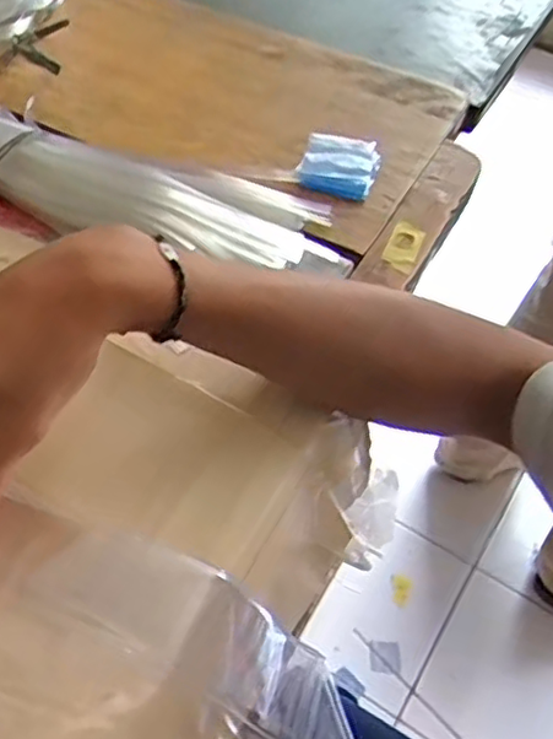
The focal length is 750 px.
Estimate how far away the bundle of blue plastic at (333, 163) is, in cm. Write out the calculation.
Opposite edges: (303, 154), (377, 176)
Physical span ≈ 5.3 cm
Span in the image = √((377 - 303)² + (176 - 154)²) = 77 px
Distance = focal length · physical span / span in the image = 750 · 5.3 / 77 = 51.6 cm
